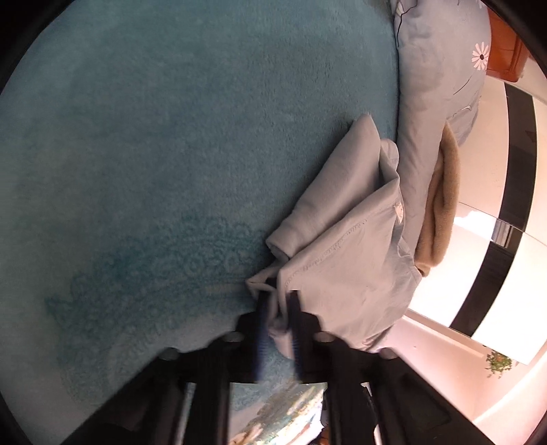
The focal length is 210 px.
> Compute the depth difference, the spot at (x=419, y=355) minus the spot at (x=197, y=131). [cm]
193.4 centimeters.
> How far is the tan fleece cloth from where the picture was taken? [cm]
34.8 centimeters.
> Locate a teal blanket with one point.
(x=164, y=164)
> Camera distance of the spot at (x=161, y=268)? [cm]
10.7 centimeters.
